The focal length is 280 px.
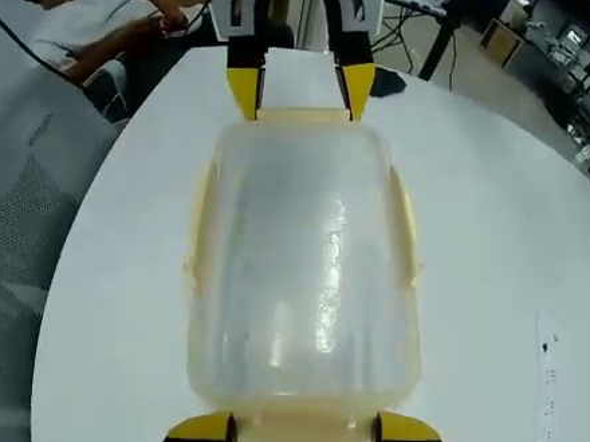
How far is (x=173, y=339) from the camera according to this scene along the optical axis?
207 mm

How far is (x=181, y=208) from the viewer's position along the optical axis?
273 millimetres

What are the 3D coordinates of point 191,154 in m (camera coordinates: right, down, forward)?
(-0.121, -0.082, 0.313)

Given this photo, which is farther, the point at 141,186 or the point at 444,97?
the point at 444,97

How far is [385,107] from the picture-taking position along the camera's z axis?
0.40m

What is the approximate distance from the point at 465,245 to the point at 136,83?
37.82 inches

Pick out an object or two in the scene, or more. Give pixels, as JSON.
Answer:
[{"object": "container", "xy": [305, 269]}, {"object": "person", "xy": [105, 22]}]

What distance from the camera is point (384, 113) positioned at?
15.45 inches

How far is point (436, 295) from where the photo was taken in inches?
9.83

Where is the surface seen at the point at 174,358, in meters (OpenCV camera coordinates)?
(-0.101, 0.110, 0.198)

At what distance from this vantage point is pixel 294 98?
38.5 cm

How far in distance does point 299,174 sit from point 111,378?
240 millimetres

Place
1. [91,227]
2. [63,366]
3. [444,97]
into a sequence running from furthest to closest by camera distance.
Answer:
[444,97] > [91,227] > [63,366]

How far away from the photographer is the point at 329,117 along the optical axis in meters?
0.18

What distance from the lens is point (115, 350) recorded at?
0.637 feet

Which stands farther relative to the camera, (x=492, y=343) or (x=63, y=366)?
(x=492, y=343)

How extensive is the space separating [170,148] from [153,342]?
0.744ft

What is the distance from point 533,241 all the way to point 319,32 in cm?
203.5
